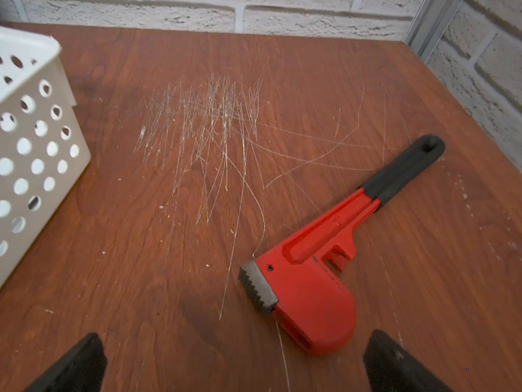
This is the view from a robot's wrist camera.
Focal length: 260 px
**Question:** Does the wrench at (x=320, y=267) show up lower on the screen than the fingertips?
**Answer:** No

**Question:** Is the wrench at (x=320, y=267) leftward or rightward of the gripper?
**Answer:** Right

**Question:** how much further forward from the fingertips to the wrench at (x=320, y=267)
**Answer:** 56 mm

